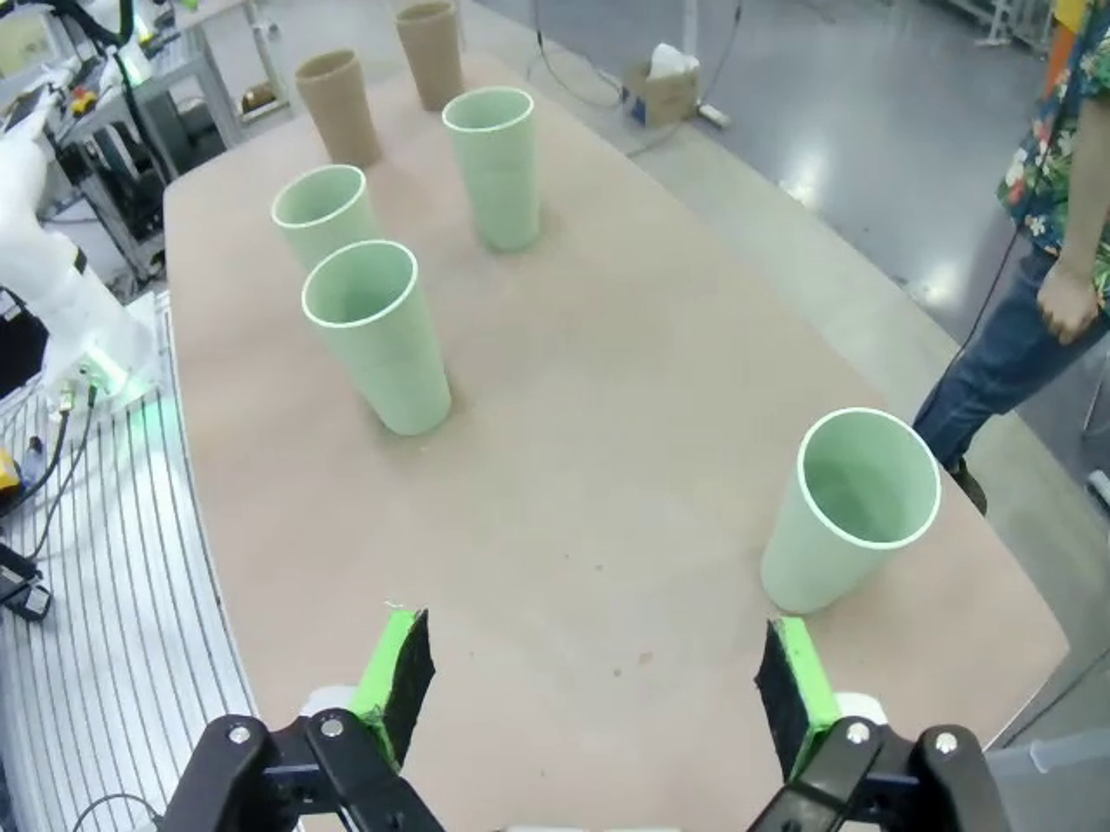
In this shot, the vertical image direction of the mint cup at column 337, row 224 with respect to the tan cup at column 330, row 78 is down.
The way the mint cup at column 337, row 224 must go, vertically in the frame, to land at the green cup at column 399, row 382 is down.
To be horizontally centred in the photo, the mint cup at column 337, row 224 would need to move right.
